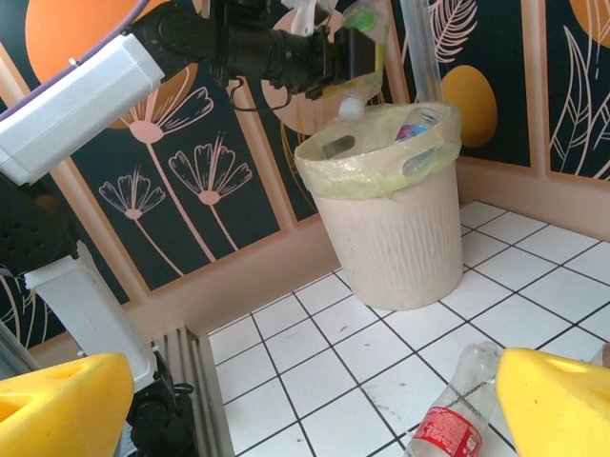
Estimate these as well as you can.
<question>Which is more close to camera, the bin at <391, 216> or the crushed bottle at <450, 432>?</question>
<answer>crushed bottle</answer>
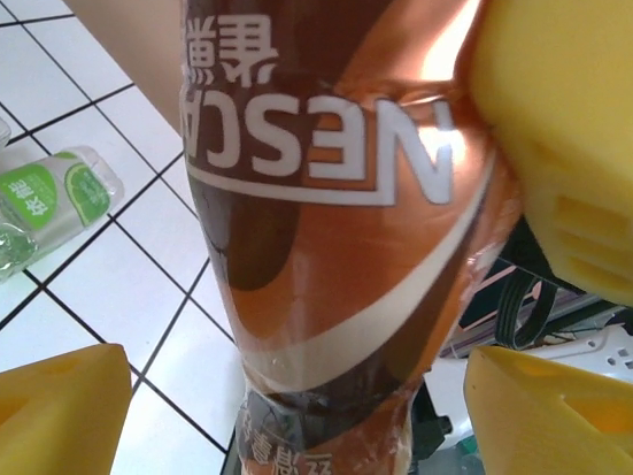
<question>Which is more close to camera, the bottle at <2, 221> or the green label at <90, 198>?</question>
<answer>bottle</answer>
